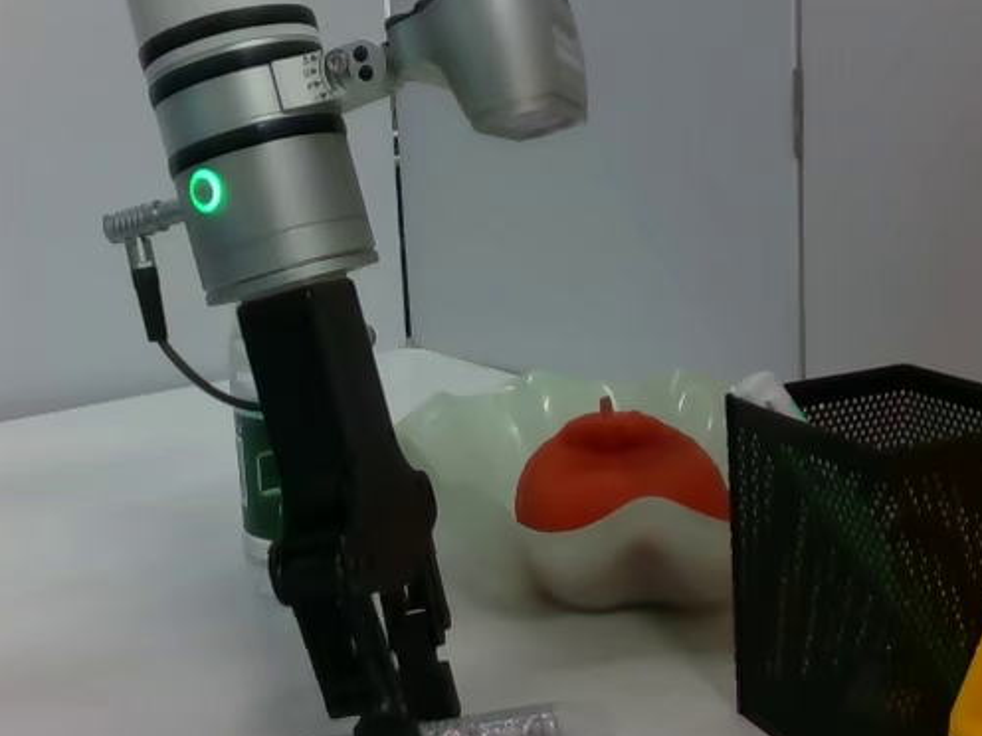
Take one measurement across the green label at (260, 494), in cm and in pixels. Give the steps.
Actual span ≈ 5.3 cm
Edge pixels: (255, 417), (264, 539)
Span in the image = √((264 − 255)² + (539 − 417)²) = 122 px
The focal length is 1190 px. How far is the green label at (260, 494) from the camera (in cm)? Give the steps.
Depth = focal length × actual span / span in the image = 1190 × 5.3 / 122 = 51.7 cm
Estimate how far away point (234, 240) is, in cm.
34.7
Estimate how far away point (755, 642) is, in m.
0.388
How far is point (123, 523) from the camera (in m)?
0.640
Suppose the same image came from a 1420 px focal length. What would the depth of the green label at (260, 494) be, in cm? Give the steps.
Depth = focal length × actual span / span in the image = 1420 × 5.3 / 122 = 61.7 cm
